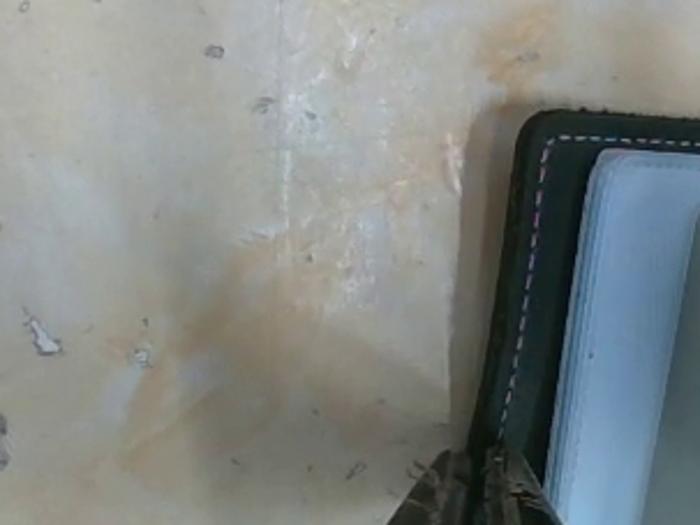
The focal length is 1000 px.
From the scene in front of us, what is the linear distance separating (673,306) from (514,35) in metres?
0.05

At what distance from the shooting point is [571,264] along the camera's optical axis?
5.62 inches

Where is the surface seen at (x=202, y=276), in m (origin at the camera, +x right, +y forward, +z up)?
(-0.018, 0.130, -0.002)

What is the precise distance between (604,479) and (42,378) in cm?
8.4

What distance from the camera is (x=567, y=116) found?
13.8cm

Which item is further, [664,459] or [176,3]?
[664,459]

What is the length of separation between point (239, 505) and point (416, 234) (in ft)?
0.15

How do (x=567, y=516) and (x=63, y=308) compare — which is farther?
(x=567, y=516)

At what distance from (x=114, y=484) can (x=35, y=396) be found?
0.02 metres

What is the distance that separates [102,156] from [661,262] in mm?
80

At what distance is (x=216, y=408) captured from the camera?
134 millimetres

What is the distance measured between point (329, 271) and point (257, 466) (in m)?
0.03

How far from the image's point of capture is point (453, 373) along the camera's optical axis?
0.15 meters

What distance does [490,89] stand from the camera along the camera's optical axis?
138 millimetres

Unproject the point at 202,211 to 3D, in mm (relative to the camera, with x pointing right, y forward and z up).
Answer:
(-18, 128, 6)

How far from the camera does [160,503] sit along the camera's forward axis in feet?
0.44

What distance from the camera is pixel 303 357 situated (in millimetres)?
137

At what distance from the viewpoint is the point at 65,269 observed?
0.12 meters

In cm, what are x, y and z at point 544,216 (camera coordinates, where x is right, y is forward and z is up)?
(2.8, 14.0, 0.6)

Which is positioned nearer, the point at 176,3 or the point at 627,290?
the point at 176,3

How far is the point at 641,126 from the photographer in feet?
0.47
